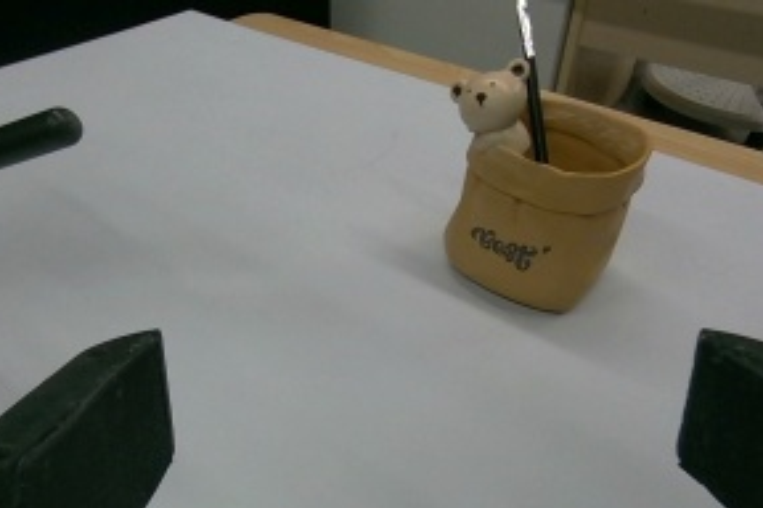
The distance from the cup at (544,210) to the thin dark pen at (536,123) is 6 cm.
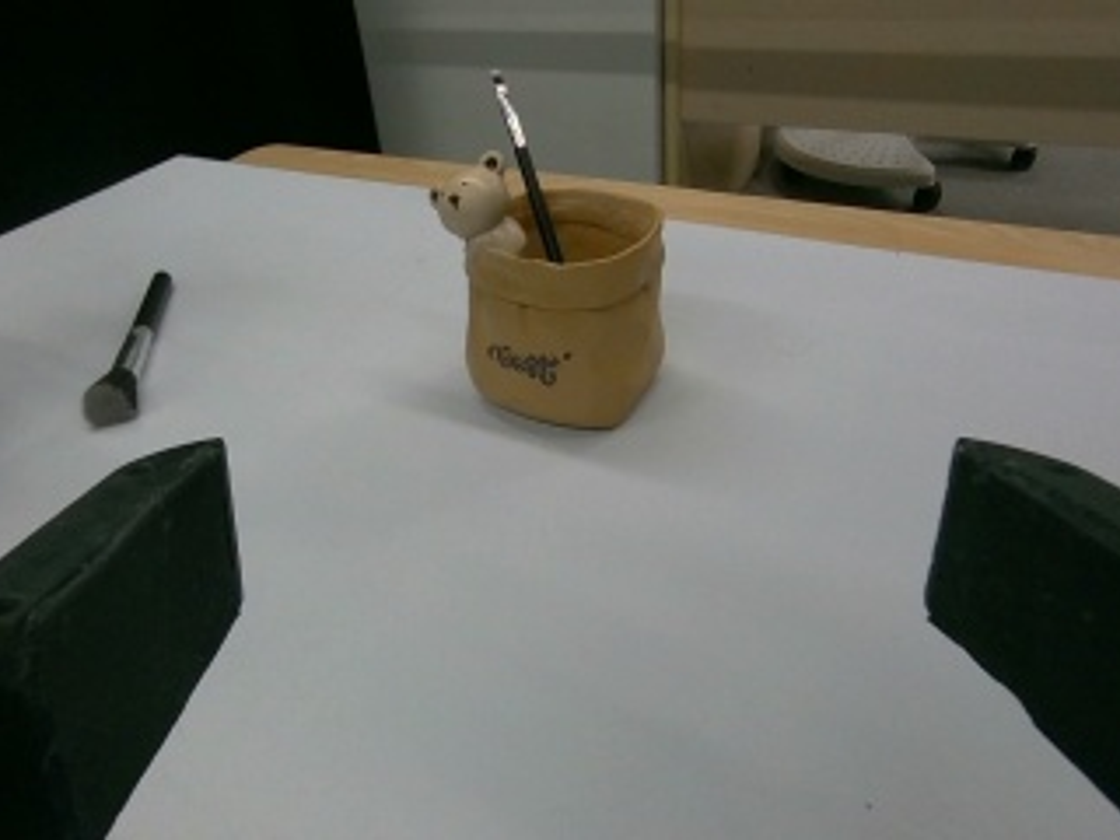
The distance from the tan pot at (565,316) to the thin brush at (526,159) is 8 cm.
